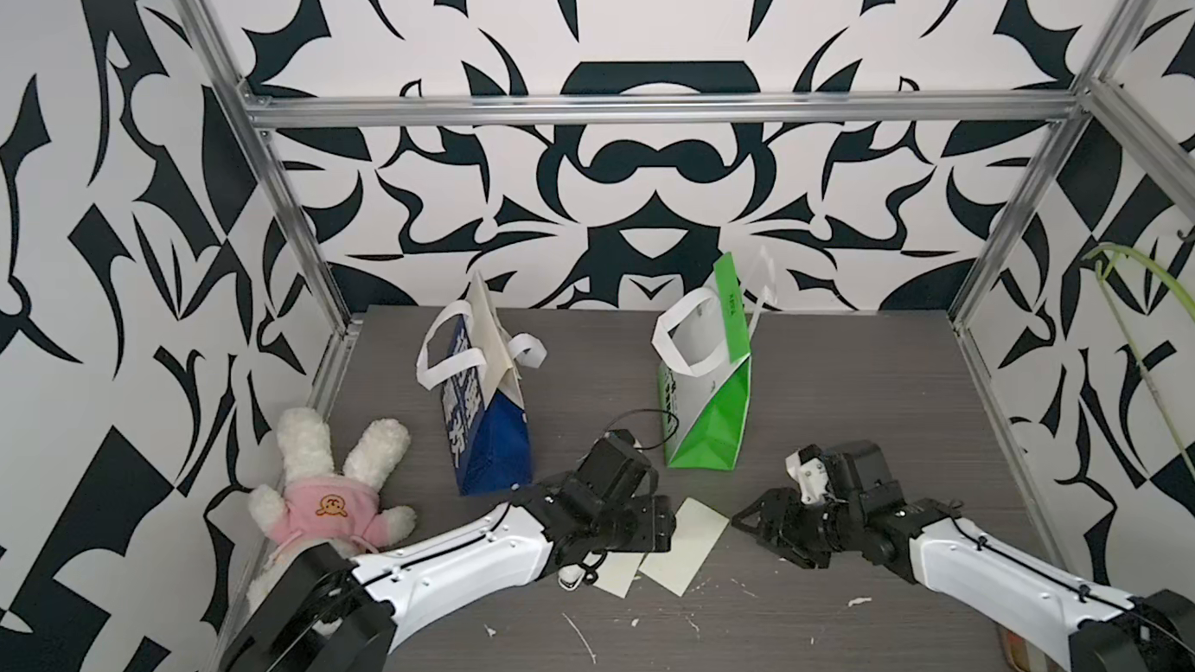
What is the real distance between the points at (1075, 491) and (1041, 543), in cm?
9.0
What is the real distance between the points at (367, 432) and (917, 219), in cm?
96.3
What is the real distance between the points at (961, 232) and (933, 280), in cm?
10.5
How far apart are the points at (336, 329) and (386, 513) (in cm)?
48.8
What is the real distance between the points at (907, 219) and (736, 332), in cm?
49.1
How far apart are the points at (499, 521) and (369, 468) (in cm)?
45.3
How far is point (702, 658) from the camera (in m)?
0.843
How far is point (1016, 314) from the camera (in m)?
1.106
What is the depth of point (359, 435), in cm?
97.2
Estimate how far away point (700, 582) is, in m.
0.906
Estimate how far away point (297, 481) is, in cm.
90.8
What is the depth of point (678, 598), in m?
0.897
